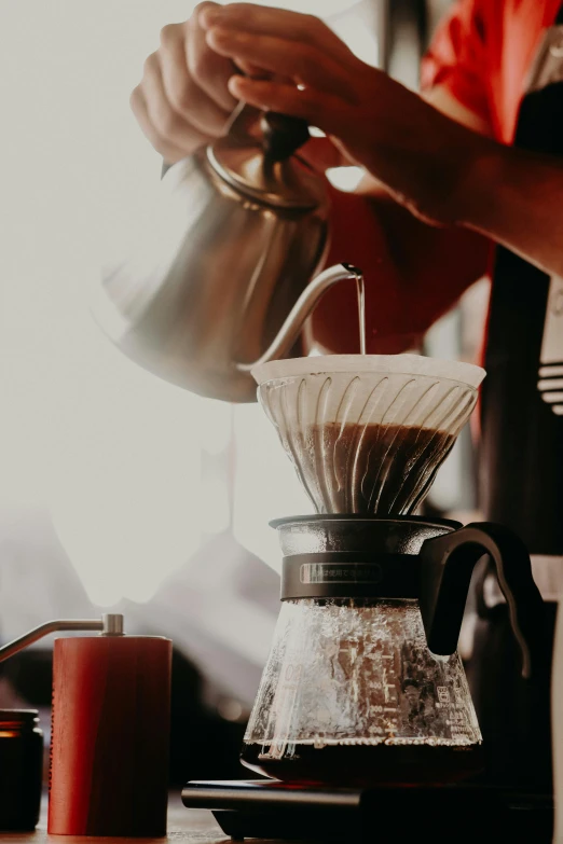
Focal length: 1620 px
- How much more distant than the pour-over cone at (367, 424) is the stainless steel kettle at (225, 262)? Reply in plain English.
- 14.5cm more distance.
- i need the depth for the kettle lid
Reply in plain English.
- About 90.1cm.
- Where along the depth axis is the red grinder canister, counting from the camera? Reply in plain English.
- Somewhere near 79.2cm.
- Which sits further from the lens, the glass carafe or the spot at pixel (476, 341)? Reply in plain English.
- Farther: the spot at pixel (476, 341)
